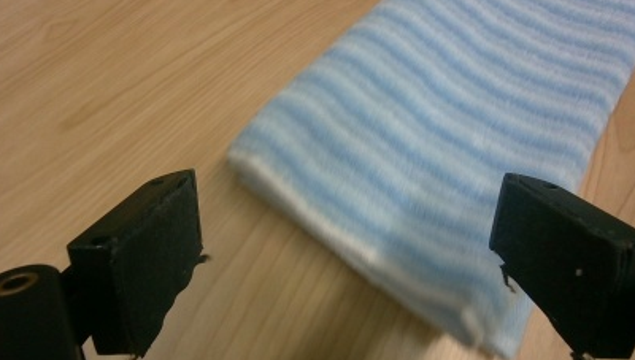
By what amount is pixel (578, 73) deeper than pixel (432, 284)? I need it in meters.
approx. 0.050 meters
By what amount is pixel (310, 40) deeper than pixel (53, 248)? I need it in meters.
approx. 0.060 meters
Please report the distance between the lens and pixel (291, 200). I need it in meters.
approx. 0.149 meters
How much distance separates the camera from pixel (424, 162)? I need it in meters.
approx. 0.165 meters
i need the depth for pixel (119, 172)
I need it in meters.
approx. 0.155 meters
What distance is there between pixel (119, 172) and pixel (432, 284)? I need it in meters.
approx. 0.144 meters
